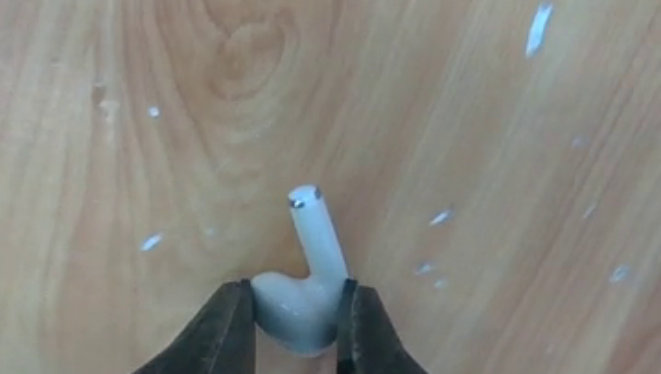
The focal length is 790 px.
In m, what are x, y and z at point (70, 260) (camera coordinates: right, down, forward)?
(-0.048, 0.014, 0.145)

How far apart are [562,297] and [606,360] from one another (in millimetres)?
20

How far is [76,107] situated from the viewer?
135mm

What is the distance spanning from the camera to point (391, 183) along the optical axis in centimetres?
14.7

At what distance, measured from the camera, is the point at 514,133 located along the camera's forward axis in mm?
147

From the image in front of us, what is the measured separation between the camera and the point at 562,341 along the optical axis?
0.165m

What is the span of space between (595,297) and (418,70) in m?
0.062

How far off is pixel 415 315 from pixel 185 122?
0.196ft

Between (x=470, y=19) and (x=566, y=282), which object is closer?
(x=470, y=19)

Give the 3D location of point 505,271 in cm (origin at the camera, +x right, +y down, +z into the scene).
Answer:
(3.5, 1.7, 15.7)

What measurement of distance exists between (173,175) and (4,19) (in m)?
0.038

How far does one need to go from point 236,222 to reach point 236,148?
14 mm

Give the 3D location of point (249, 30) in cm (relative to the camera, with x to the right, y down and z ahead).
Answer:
(-1.4, -2.6, 13.4)

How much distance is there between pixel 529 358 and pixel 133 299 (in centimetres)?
8.2

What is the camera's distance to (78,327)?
15.0cm

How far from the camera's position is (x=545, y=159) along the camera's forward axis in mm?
149

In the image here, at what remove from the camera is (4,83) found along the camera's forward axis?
0.132 metres

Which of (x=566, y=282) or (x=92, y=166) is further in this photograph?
(x=566, y=282)

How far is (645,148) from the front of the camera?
15.1cm

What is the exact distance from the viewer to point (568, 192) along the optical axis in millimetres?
152
